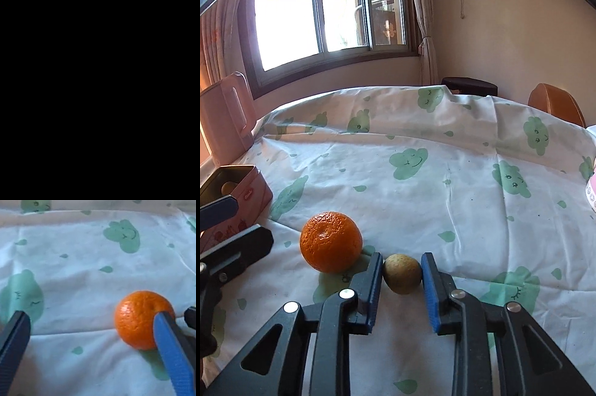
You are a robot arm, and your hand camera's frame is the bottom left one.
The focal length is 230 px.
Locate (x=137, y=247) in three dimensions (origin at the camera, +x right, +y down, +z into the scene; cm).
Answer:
(4.6, -5.8, 25.9)

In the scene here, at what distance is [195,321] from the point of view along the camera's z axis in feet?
0.56

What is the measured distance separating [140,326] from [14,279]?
127 millimetres

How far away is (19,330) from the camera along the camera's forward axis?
4.28 inches

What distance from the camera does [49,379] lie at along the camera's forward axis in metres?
0.15

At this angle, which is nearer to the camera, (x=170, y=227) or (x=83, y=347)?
(x=83, y=347)

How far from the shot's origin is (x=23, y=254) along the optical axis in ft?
0.77

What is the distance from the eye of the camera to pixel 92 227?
0.912ft

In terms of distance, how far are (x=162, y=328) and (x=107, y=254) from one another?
0.491 ft

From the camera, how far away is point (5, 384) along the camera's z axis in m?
0.09

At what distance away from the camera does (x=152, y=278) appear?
0.23m

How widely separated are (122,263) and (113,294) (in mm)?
45

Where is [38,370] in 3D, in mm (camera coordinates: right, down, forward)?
(-42, 54, 158)

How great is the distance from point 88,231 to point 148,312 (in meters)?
0.15

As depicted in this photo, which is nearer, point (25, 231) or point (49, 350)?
point (49, 350)

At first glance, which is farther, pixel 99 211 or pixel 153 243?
pixel 99 211

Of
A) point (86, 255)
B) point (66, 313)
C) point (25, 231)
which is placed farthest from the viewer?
point (25, 231)

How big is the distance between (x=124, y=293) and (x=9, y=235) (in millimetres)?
156

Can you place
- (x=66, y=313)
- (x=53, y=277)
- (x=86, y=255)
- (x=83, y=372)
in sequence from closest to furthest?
(x=83, y=372)
(x=66, y=313)
(x=53, y=277)
(x=86, y=255)

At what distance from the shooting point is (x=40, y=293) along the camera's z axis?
0.667 ft

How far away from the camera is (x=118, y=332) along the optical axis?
0.556 feet

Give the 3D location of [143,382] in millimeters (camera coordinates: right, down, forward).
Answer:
(33, 63, 158)

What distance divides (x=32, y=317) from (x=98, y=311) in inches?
2.21
